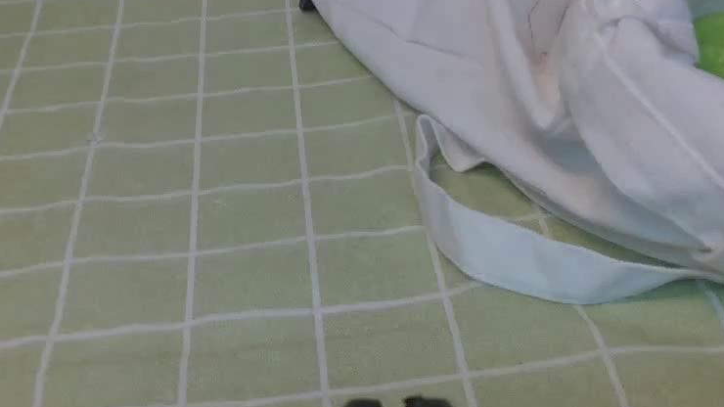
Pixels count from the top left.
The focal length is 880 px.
**Question:** Tell me the distance between the camera and the spot at pixel (218, 181). No need to be exact.
**Answer:** 41 cm

**Question:** How far is the spot at pixel (559, 171) to the spot at pixel (125, 330)? No need to be exact.
**Answer:** 19 cm

**Question:** The spot at pixel (194, 334) is how far from the camera? No need to be exact.
**Answer:** 34 cm

